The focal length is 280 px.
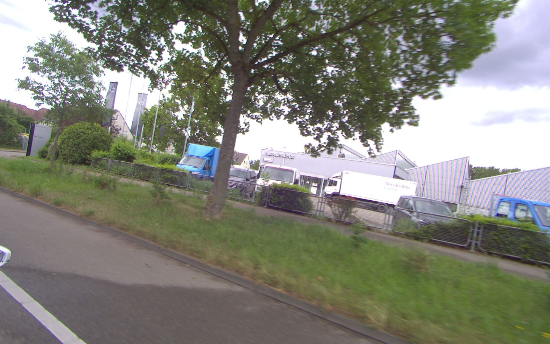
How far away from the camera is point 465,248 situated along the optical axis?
9083 mm

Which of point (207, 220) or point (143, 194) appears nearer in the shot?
point (207, 220)

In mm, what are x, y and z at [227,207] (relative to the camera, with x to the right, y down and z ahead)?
(-1615, 898, 9298)

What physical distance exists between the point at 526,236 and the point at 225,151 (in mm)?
8598

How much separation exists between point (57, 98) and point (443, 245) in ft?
50.5

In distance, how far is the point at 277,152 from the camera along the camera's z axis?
4363 cm

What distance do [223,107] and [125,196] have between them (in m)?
4.08

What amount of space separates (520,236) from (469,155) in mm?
35762

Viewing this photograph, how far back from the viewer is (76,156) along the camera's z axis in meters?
20.3

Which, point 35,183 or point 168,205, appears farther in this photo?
point 35,183

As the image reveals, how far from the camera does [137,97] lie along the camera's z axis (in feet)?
98.5

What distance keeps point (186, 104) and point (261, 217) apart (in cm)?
2594

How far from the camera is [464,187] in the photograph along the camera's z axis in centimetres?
3787

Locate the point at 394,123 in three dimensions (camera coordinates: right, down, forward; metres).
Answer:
(2.40, -1.09, 5.74)

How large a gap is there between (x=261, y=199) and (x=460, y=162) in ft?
120

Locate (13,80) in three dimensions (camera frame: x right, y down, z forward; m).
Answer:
(-10.31, -3.74, 11.09)

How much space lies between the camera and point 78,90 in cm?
1147

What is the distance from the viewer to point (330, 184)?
3304cm

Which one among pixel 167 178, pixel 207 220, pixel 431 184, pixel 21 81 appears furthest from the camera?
pixel 431 184

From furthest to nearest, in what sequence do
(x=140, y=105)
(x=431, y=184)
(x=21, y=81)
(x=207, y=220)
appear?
(x=431, y=184)
(x=140, y=105)
(x=21, y=81)
(x=207, y=220)

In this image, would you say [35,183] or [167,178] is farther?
[167,178]

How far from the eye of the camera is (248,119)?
32.1ft

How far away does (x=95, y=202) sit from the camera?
7.51 meters
